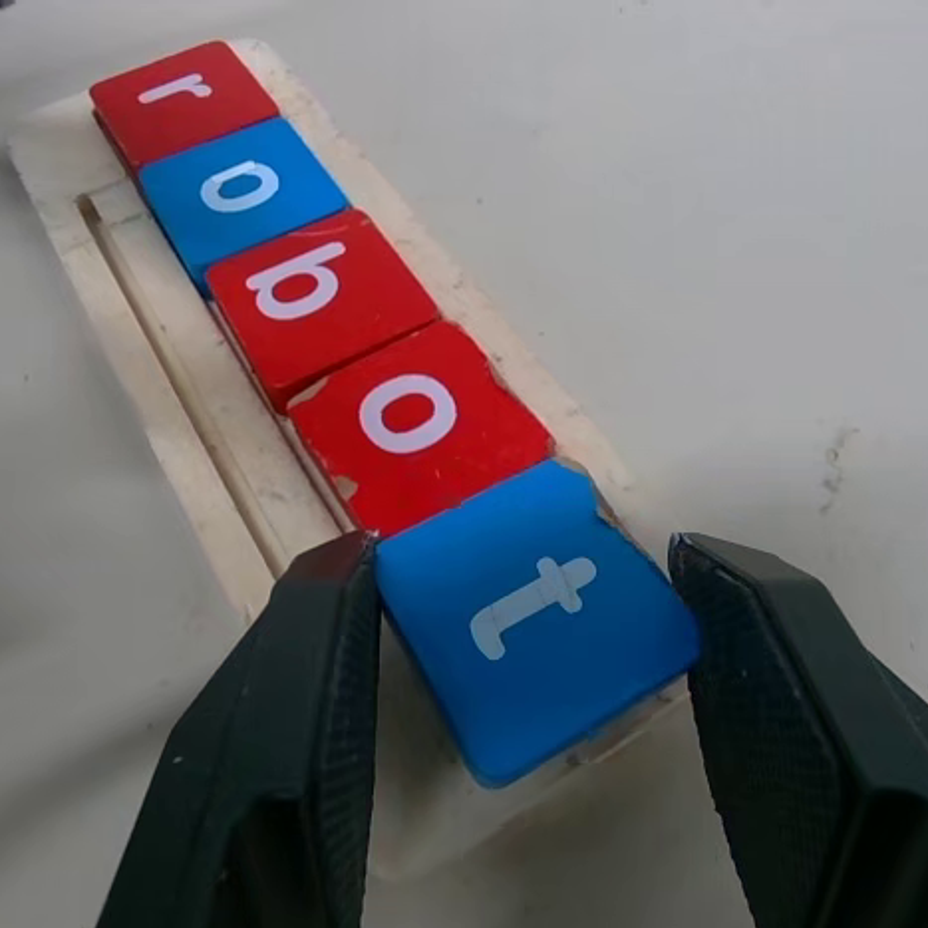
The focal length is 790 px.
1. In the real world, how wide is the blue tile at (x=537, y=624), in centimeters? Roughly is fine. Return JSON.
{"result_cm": 3}
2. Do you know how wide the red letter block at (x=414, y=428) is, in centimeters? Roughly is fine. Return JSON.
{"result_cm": 3}
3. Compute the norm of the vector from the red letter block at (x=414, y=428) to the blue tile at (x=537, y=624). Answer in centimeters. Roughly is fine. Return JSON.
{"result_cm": 4}
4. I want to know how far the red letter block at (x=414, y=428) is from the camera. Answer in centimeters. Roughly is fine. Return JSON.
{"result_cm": 12}
